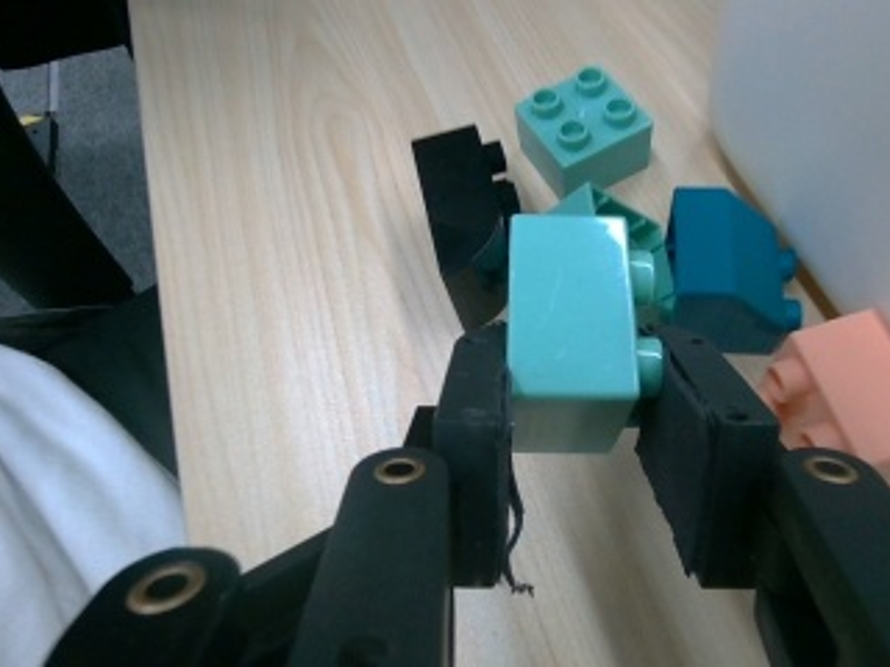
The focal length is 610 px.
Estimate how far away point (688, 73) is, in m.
0.214
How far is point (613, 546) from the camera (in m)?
0.146
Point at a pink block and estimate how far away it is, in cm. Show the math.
Pixel: (844, 393)
Endpoints: (815, 326), (879, 462)
Size in the image = √((879 - 815)² + (462 - 326)²) = 150 px
True size ≈ 3.1 cm
Distance = focal length × true size / size in the image = 610 × 3.1 / 150 = 12.6 cm
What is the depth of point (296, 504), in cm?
15.8
